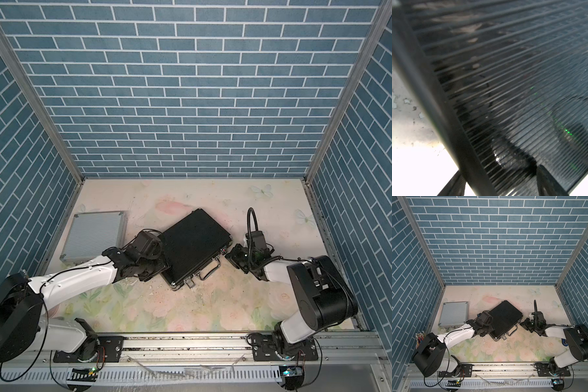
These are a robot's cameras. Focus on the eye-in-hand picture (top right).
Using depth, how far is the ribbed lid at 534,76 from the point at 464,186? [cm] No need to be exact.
roughly 9 cm
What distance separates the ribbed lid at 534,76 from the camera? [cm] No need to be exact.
roughly 7 cm
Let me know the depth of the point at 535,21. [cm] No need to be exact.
roughly 7 cm
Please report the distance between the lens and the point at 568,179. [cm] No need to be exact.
roughly 11 cm
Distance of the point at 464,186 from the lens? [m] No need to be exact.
roughly 0.08 m
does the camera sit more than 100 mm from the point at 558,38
no
